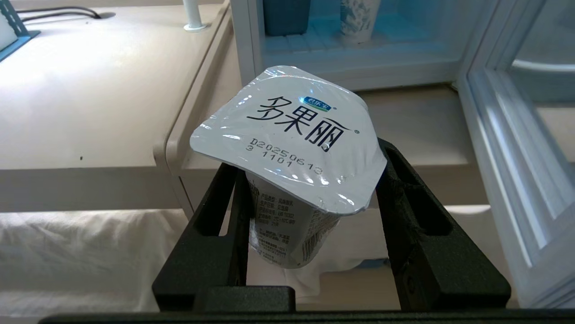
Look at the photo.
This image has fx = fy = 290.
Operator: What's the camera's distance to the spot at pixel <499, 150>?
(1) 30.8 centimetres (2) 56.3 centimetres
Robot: 1
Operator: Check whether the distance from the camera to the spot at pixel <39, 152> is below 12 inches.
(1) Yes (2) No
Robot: 2
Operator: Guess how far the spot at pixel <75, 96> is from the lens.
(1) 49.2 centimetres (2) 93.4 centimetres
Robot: 1
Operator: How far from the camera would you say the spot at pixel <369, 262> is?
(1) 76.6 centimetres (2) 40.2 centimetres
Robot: 1
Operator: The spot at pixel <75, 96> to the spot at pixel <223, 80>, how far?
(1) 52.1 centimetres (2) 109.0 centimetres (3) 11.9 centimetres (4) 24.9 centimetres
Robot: 4
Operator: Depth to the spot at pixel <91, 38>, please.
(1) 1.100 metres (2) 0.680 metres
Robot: 2
